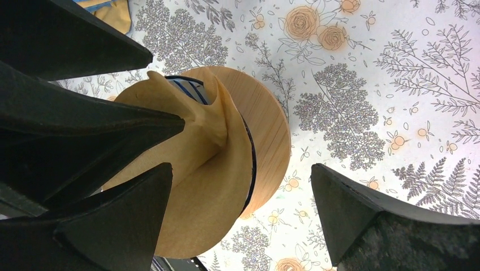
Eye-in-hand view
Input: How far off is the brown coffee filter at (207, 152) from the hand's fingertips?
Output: 2.4cm.
